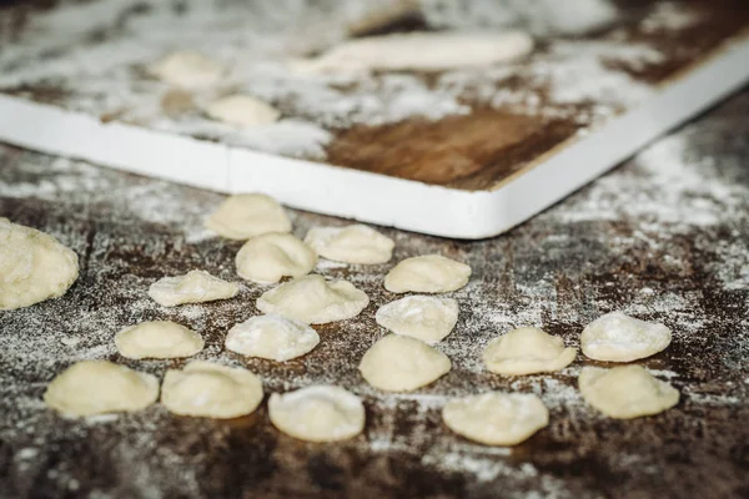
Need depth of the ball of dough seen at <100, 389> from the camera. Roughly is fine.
about 33cm
